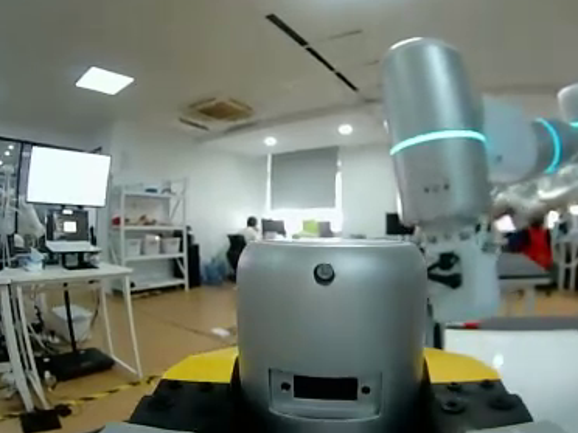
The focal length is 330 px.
**I'm checking: the point at (128,69) further than 4 metres from the camera? True or false?**
false

**What distance is the point at (134,180) from the camera at? Answer in a sentence.**
It's roughly 4.64 metres from the lens.

**How far from the camera would you say the point at (557,50) is? Answer in a sentence.**
It's roughly 2.03 metres from the lens.

**Depth reading at the point at (196,168)? Tell me briefly.**
5.47 metres from the camera.

**please estimate depth for the point at (532,25)
Answer in a sentence.**
That's 1.83 metres.

**depth of the point at (308,222) relative to the point at (247,0), how much more
Tell me briefly.**
Roughly 0.57 metres farther from the camera.

**What is the direct line distance between the point at (557,50) and the point at (134,180)? Answer in a sentence.**
It's about 5.60 metres.

**Based on this photo, what's the distance between the point at (247,0) and the point at (128,69)? Tell me briefly.**
About 1.68 metres.

